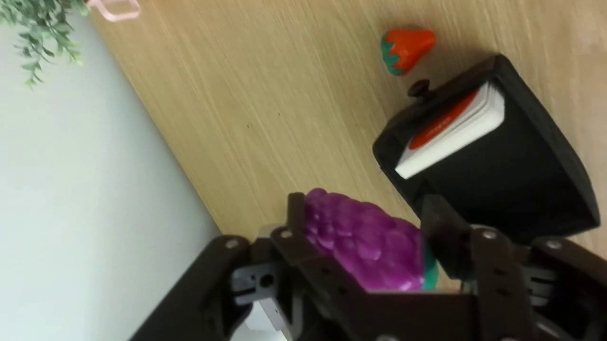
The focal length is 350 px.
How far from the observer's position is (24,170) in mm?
487

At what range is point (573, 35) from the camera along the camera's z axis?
0.30 m

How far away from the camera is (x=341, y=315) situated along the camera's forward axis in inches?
3.03

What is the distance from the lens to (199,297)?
90 mm

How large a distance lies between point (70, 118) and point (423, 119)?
1.722 feet

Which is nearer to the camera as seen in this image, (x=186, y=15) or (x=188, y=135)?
(x=186, y=15)

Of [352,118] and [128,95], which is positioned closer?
[352,118]

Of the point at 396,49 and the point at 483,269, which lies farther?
the point at 396,49

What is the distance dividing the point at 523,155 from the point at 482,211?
3.27 inches

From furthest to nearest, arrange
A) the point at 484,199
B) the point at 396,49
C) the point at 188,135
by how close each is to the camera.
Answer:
the point at 188,135 > the point at 484,199 > the point at 396,49

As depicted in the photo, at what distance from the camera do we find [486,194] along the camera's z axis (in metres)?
0.40

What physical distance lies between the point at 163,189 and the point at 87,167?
13.0 cm

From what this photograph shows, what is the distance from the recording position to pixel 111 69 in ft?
2.00

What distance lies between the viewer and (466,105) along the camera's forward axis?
28.4 centimetres

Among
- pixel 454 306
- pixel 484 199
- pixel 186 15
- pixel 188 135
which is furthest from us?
pixel 188 135

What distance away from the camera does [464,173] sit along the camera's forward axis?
39.9cm

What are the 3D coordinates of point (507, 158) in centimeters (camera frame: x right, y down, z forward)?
(21.6, -1.4, 36.9)

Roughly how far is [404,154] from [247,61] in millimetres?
263

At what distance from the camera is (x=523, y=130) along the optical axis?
13.65 inches

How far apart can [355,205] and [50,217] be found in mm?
526

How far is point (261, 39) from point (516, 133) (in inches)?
12.42

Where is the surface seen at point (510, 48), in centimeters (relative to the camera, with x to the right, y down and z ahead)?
(19.1, -11.5, 32.3)

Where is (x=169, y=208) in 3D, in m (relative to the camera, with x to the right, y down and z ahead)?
(-0.250, 0.066, 0.646)
